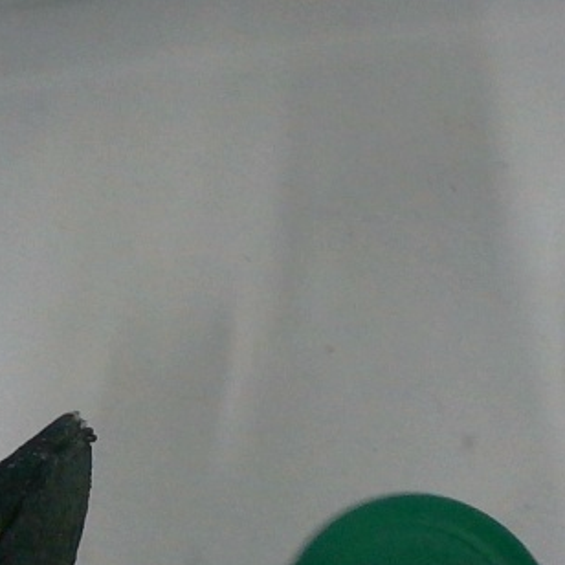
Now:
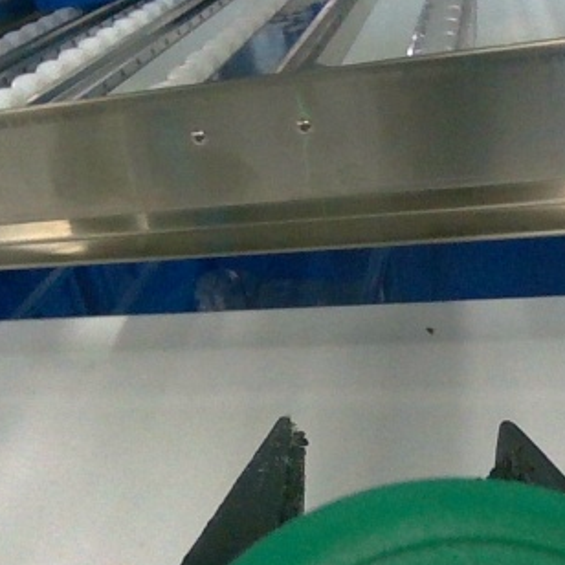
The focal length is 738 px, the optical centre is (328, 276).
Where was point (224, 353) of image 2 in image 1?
[1, 21]
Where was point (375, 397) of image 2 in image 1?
[218, 56]
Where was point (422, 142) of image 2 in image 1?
out of view
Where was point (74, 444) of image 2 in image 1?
out of view
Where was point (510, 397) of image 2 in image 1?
[428, 31]
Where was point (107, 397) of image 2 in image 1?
out of view
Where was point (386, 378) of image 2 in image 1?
[236, 27]
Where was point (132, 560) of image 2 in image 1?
out of view
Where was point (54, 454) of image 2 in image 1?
out of view
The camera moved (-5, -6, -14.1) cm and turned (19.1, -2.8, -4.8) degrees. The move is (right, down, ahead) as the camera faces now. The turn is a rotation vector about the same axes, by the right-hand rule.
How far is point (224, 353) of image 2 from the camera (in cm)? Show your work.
Match in image 1: (1, 21)
Lens distortion: small
Without the rotation = (1, 21) rotated by (-19.1, 2.8, 4.8) degrees = (72, 256)
Disparity in x = 72 - 224 = -152 px
Pixels from centre = 72 - 328 = -256 px
Depth = (focal length * move right - pixels from centre * move ahead) / disparity = (738 * (-5) - (-256) * (-14.1)) / (-152) = (-3690 - 3609.6) / (-152) = -7299.6 / (-152) = 48.0 cm
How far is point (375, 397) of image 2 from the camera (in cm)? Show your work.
Match in image 1: (218, 56)
Lens distortion: small
Without the rotation = (218, 56) rotated by (-19.1, 2.8, 4.8) degrees = (267, 302)
Disparity in x = 267 - 375 = -108 px
Pixels from centre = 267 - 328 = -61 px
Depth = (focal length * move right - pixels from centre * move ahead) / disparity = (738 * (-5) - (-61) * (-14.1)) / (-108) = (-3690 - 860.1) / (-108) = -4550.1 / (-108) = 42.1 cm
